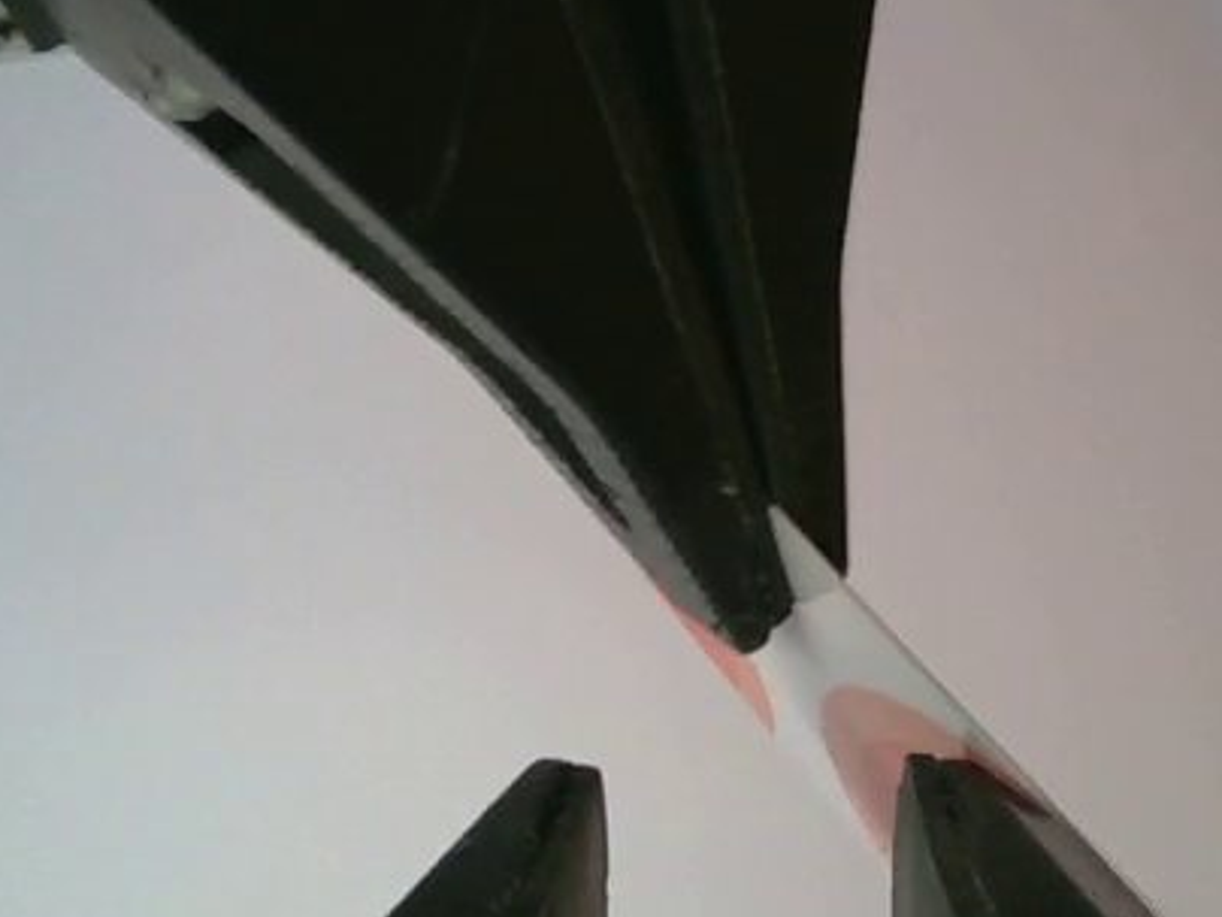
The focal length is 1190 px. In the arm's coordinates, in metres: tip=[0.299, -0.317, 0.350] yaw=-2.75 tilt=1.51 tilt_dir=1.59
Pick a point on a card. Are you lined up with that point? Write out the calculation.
Card: at (830, 700)
Where the gripper would land, going straight down: (908, 800)
Gap right in the picture ≈ -0.006 m
Gap up in the picture ≈ -0.012 m, ignoring height (the point only appears above the landing spot because of the viewpoint)
Picture right, in the arm's axes = (cos(yaw), sin(yaw)) = (cos(-2.75), sin(-2.75)) = (-0.924, -0.382)
Picture up, in the arm's axes = (-sin(yaw), cos(yaw)) = (0.382, -0.924)
Move = gap right × picture right + gap up × picture up = -0.006 × (-0.924, -0.382) + (-0.012) × (0.382, -0.924) = (0.001, 0.013) m
Target = tip + move = (0.299, -0.317) + (0.001, 0.013) = (0.300, -0.304) m
Length of the move = √(0.001² + 0.013²) = 0.013 m
Lined up (within 0.02 m)? 0.013 < 0.02, so yes
